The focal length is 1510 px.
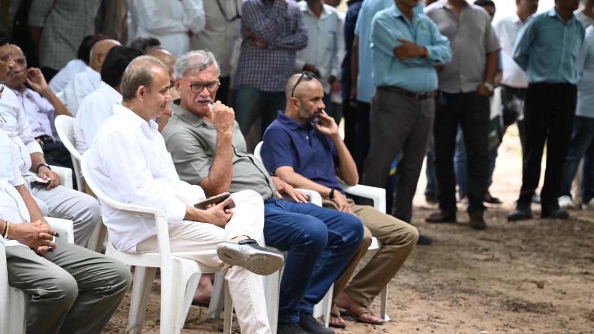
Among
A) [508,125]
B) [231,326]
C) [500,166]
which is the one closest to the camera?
[231,326]

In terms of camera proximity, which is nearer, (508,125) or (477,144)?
(477,144)

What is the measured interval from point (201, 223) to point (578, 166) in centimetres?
1089

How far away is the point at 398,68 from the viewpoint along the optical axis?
40.4 ft

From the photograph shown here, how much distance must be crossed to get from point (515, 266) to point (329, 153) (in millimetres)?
3200

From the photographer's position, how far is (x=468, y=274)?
1129cm

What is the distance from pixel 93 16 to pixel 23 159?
508 centimetres

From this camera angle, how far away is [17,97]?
9.08 m

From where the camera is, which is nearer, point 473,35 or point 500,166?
point 473,35

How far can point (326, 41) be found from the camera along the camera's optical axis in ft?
47.9

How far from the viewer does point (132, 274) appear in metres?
9.57

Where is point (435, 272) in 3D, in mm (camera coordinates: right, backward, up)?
(1040, -11352, -792)

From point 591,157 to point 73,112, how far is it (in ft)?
27.6

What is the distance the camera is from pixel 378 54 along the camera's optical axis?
12398 millimetres

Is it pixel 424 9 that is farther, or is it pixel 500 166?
pixel 500 166

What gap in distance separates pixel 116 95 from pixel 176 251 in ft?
7.41

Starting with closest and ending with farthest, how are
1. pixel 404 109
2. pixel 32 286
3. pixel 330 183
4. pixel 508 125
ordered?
1. pixel 32 286
2. pixel 330 183
3. pixel 404 109
4. pixel 508 125

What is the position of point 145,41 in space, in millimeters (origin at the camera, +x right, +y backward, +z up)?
(-1069, -10664, 888)

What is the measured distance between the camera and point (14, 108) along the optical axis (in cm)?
831

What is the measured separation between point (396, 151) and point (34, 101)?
3.86m

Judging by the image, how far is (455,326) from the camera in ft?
28.5

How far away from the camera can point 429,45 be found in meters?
12.4

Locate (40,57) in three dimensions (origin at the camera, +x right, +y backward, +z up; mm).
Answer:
(-2068, -12133, 884)
